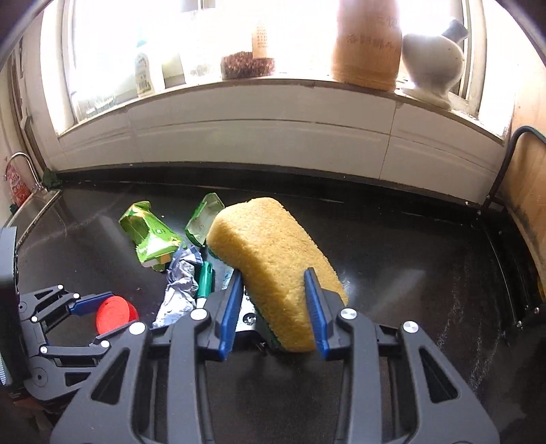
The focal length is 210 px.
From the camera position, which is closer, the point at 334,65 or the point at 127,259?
the point at 334,65

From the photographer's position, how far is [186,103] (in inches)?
10.46

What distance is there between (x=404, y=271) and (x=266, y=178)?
23.5cm

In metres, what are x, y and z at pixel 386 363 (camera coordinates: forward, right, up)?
(0.143, 0.105, -0.129)

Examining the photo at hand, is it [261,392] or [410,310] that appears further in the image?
[410,310]

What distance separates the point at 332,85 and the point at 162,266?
303mm

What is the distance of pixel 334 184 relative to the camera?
294 mm

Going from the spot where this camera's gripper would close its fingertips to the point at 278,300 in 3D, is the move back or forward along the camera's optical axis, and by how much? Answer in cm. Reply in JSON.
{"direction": "back", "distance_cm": 2.6}

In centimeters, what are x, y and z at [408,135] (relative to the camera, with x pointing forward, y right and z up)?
(22.2, 18.3, 12.1)

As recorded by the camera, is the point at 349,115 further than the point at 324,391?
Yes

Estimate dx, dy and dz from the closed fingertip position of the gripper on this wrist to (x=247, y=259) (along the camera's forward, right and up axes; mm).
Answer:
(-21, -15, 19)

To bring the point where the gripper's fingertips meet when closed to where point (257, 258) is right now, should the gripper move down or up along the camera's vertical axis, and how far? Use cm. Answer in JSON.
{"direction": "up", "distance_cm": 1.9}

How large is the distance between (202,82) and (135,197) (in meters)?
0.25

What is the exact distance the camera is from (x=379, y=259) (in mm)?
235

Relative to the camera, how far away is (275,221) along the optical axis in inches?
5.13

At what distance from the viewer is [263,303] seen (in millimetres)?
108

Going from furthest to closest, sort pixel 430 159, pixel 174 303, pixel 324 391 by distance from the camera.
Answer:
1. pixel 430 159
2. pixel 174 303
3. pixel 324 391

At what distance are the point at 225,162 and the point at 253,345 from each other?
10.64 inches

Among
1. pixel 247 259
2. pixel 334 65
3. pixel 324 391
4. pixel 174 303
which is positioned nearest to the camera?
pixel 247 259

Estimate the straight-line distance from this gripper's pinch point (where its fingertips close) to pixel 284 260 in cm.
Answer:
2.4

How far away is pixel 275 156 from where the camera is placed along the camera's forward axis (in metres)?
0.30

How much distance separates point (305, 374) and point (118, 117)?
50.9cm

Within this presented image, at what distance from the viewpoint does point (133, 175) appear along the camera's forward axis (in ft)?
1.24

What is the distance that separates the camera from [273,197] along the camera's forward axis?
1.061 feet

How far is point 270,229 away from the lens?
124mm

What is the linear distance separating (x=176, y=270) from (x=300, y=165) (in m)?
0.22

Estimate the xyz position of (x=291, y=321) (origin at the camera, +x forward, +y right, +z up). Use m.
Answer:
(0.103, 0.010, -0.051)
